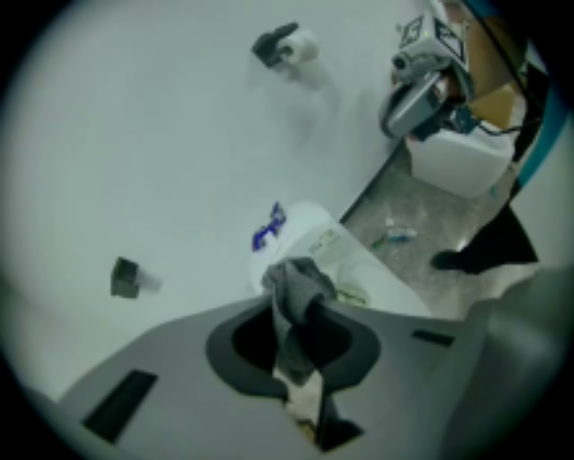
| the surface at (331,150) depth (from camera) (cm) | 62.2 |
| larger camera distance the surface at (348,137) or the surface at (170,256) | surface at (348,137) |
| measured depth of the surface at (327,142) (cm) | 58.8 |
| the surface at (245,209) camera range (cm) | 57.8 |
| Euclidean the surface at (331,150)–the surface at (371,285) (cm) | 63.9 |
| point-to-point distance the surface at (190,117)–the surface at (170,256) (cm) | 56.6 |
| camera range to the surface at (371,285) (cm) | 37.9 |
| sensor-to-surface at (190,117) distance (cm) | 30.5 |
